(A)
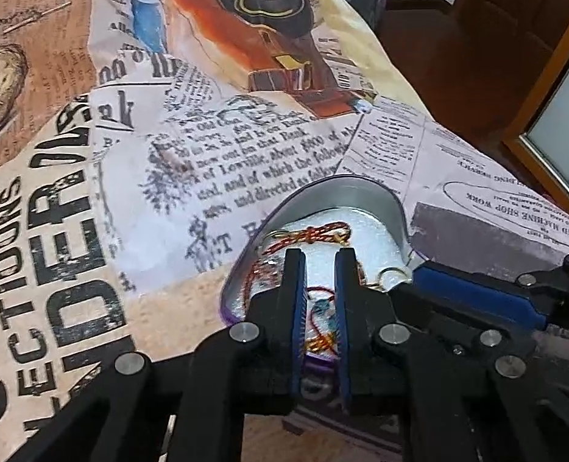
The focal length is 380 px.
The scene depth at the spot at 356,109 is 264 mm.
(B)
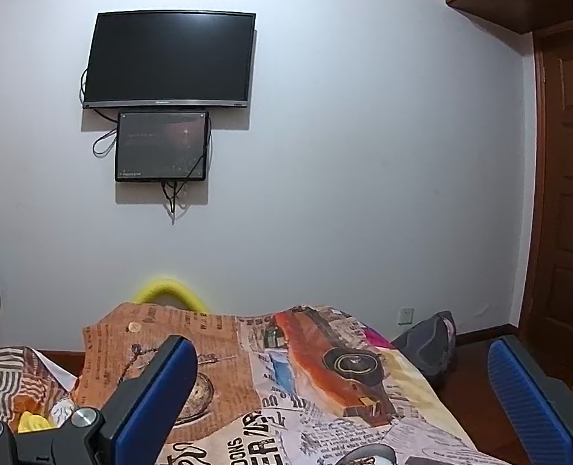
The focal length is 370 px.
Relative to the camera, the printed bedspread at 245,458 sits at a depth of 445 mm.
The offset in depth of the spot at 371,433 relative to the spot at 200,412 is -165 mm.
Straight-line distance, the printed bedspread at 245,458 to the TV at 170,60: 1456 mm.
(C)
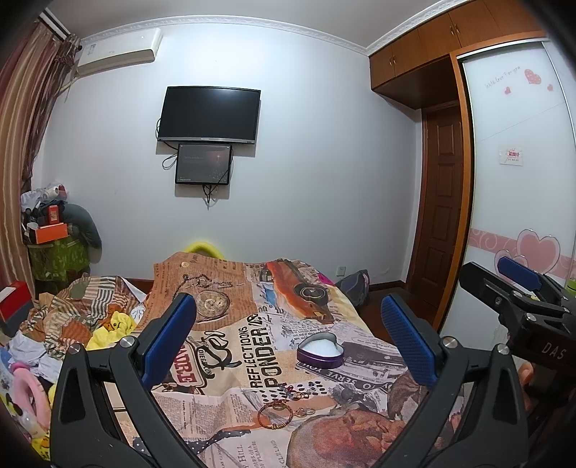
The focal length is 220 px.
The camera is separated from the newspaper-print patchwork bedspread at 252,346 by 451 mm.
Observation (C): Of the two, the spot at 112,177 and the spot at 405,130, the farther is the spot at 405,130.
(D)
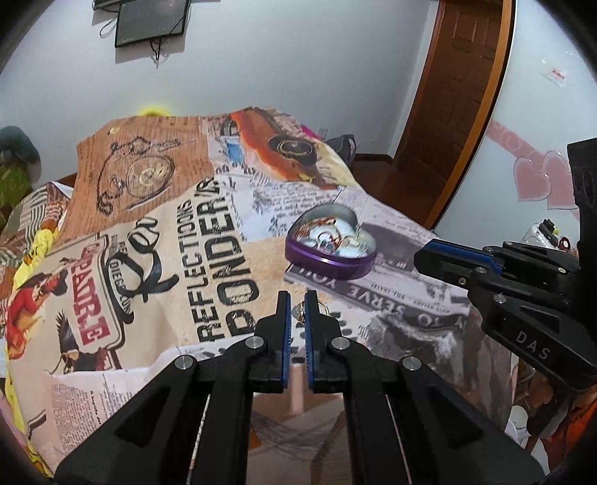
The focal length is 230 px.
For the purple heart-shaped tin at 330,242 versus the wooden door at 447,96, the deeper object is the wooden door.
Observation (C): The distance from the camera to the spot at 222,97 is 1339 mm.
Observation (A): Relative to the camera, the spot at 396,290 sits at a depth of 138 mm.
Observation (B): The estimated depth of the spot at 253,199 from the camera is 1629 mm.
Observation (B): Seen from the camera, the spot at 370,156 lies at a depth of 1726 mm.
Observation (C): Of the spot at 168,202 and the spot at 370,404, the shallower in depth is the spot at 370,404.
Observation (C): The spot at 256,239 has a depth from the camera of 1694 mm.
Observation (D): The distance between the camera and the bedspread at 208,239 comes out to 254 mm.
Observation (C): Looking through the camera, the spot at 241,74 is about 1393 mm away.
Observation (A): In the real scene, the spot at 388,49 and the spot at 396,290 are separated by 1566 mm, point to point.
